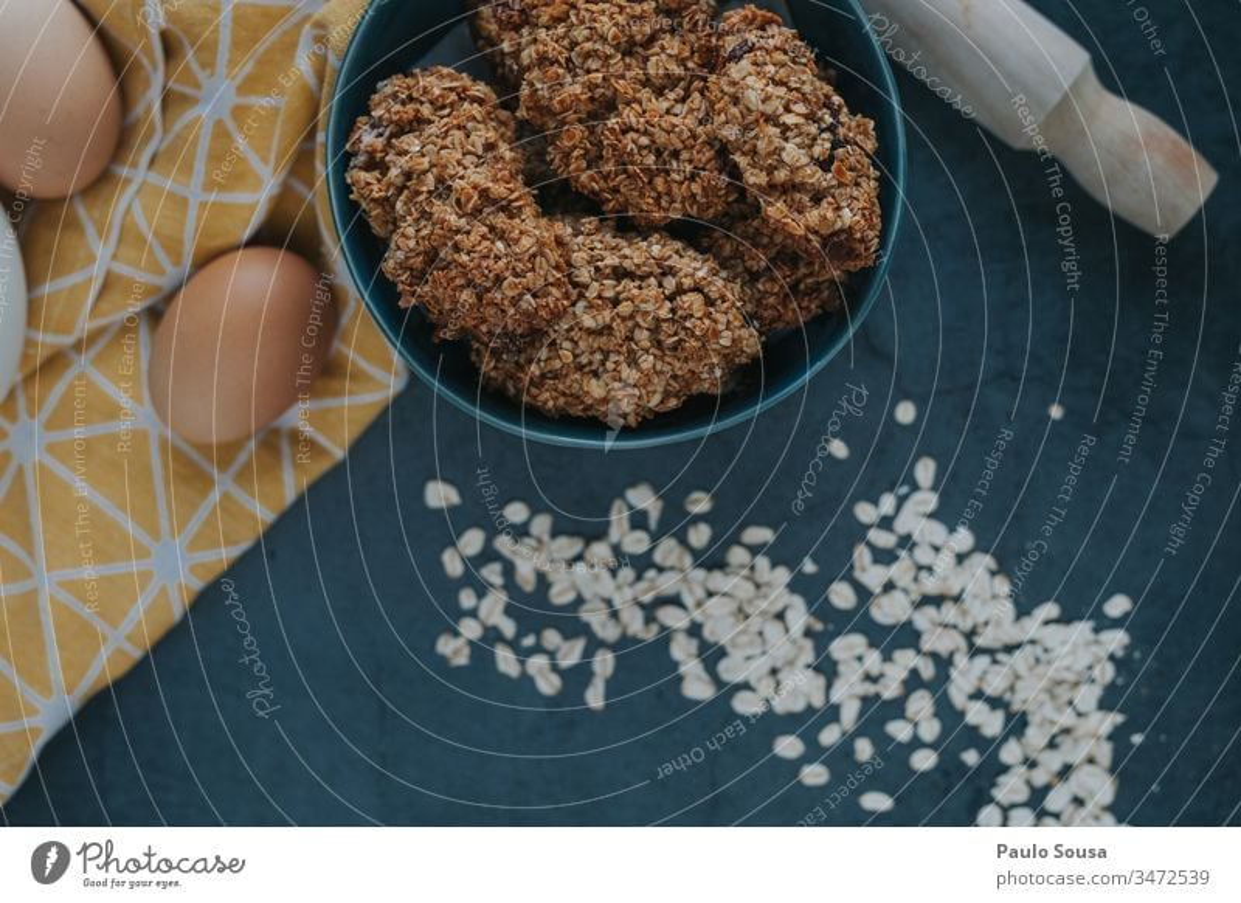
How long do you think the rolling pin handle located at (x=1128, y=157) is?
around 4.8 cm
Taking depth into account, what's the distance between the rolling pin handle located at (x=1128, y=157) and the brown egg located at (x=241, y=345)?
around 24.4 cm
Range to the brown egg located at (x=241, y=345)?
around 43.5 cm
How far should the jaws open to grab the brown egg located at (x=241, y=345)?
around 4.3 cm
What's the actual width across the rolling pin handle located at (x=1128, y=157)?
around 2.8 cm
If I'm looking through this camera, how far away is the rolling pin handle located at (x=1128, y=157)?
around 46.1 cm
